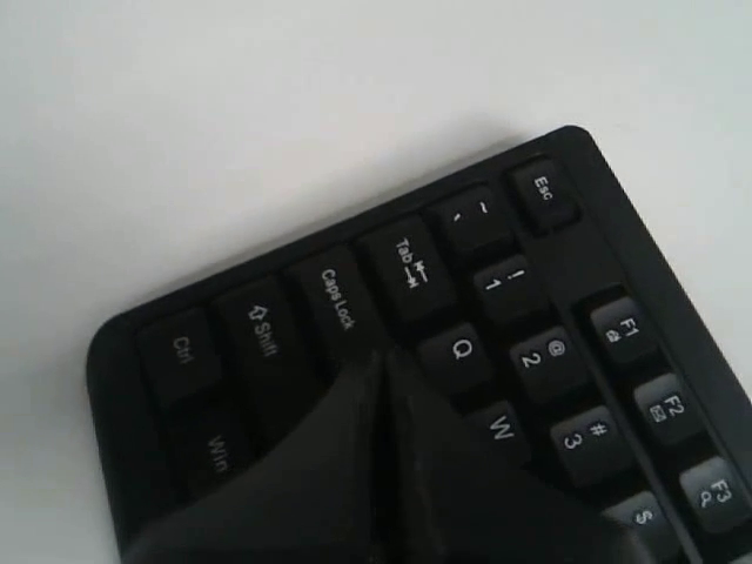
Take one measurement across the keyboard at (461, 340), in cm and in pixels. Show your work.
Physical size ≈ 14.3 cm
Endpoints: (97, 334), (715, 345)
Size in the image = √((715 − 97)² + (345 − 334)²) = 618 px
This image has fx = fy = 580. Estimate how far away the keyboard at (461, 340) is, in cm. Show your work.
Distance = focal length × physical size / size in the image = 580 × 14.3 / 618 = 13.4 cm
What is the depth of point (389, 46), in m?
0.172
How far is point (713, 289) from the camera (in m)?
0.150
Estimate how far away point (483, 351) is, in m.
0.131
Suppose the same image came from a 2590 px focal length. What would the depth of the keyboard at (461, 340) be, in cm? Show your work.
Distance = focal length × physical size / size in the image = 2590 × 14.3 / 618 = 59.9 cm
